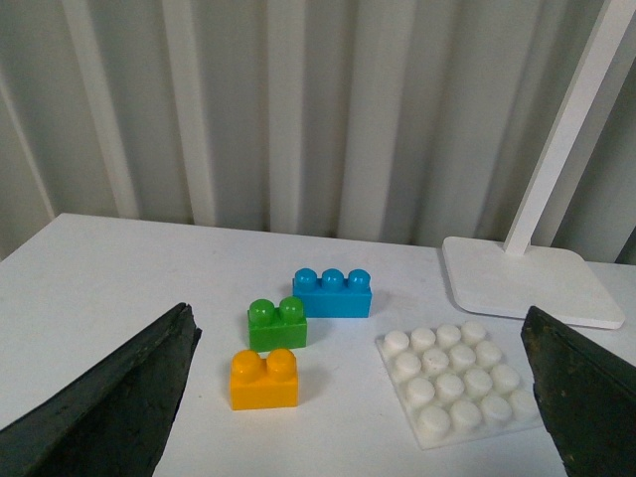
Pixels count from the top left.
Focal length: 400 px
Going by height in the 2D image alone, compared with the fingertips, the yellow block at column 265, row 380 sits lower.
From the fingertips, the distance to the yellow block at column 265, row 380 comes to 29.7 cm.
